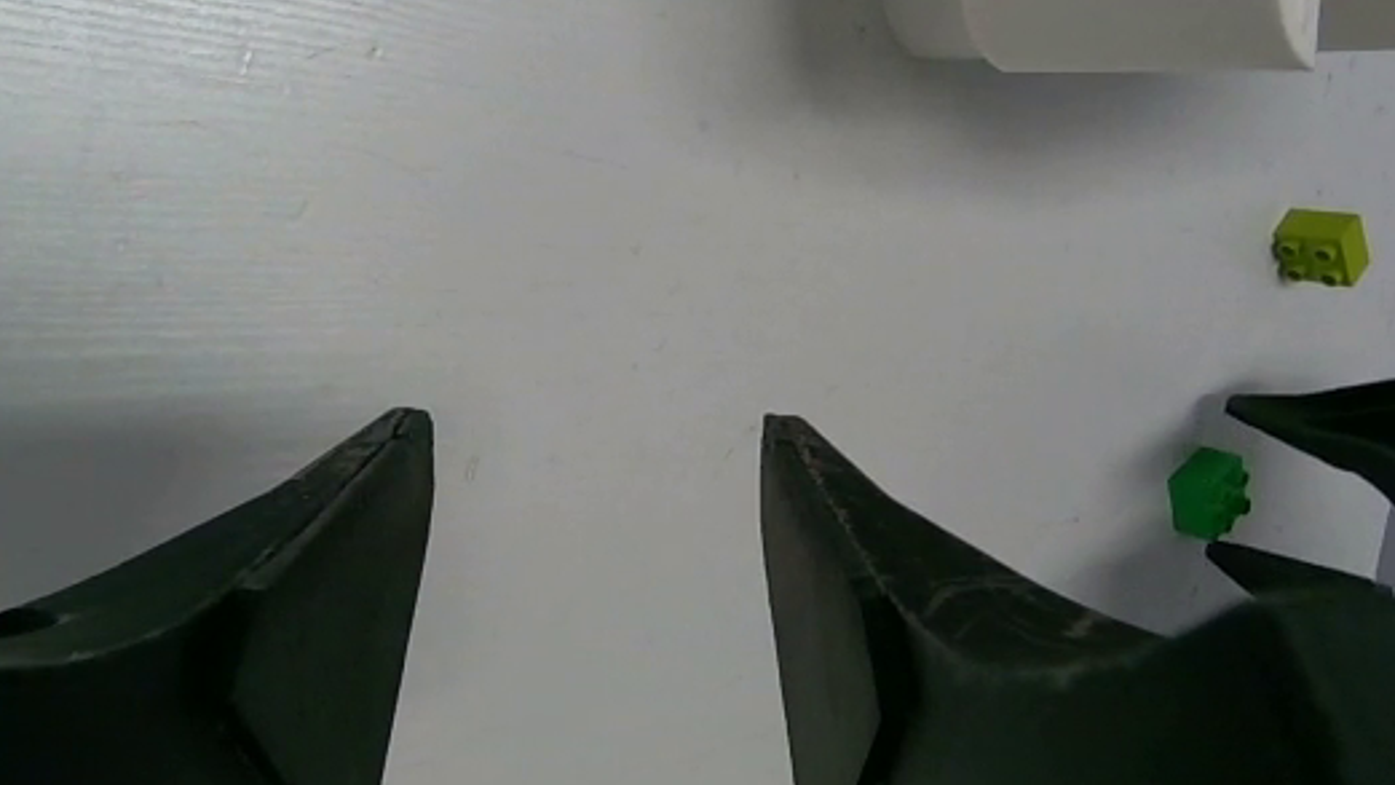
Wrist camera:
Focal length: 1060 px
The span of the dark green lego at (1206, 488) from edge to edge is 1.4 in.
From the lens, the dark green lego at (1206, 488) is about 19.4 in away.
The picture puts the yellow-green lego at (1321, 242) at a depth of 19.7 in.
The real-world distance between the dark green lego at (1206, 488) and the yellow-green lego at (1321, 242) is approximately 5.2 in.
